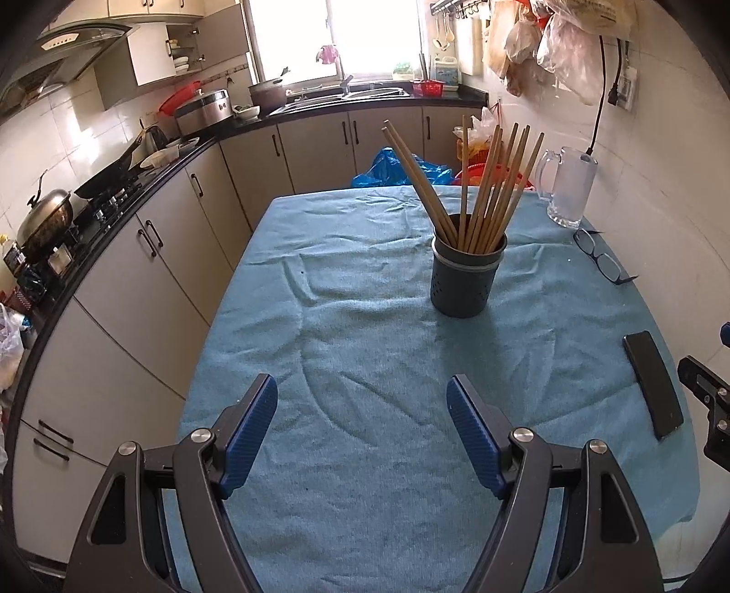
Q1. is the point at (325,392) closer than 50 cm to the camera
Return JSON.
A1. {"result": true}

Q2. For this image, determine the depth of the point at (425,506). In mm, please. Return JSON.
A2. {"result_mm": 197}

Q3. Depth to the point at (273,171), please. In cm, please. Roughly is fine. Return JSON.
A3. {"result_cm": 138}

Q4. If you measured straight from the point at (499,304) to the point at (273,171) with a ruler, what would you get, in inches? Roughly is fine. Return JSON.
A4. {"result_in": 57}

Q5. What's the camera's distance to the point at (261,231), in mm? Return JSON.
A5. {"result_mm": 496}

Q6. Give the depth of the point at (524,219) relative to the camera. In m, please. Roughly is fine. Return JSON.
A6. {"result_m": 0.46}

